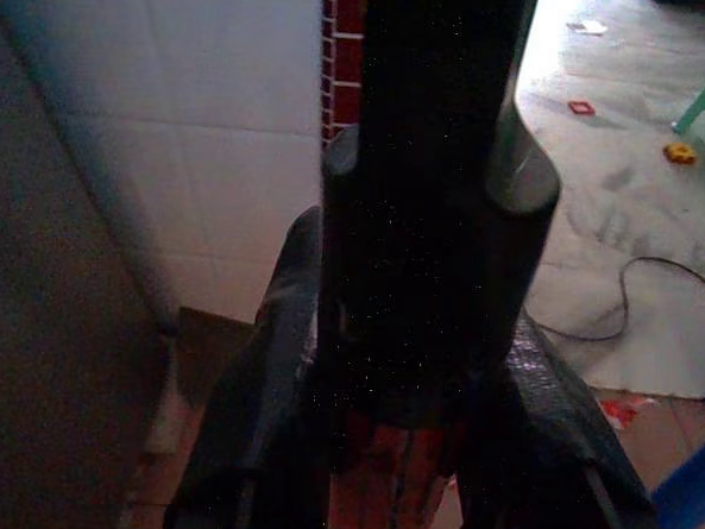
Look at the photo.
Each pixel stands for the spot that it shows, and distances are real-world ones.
Work out how far the spot at column 139, row 460 is from the spot at column 61, row 29.
=> It's about 0.60 m.
How far does the spot at column 395, row 383 lie from the point of view of this shot?
=> 0.06 m.
Please tell me the depth of the spot at column 614, row 287 as seen from the camera.
=> Roughly 1.07 m from the viewpoint.
Tell me the distance between the spot at column 395, row 383 and the spot at column 614, row 287.
=> My estimate is 1.16 m.
What's the 3D distance the spot at column 299, row 104 to the spot at column 190, row 351?
=> Roughly 0.50 m.
is the camera less than 0.5 m away from the spot at column 139, row 460
Answer yes or no.
=> no
What's the range from the camera to the spot at column 61, row 29?
=> The camera is 0.50 m from the spot at column 61, row 29.
In this image, which is closer: the spot at column 190, row 351 or the spot at column 299, row 104?
=> The spot at column 299, row 104, it seems.
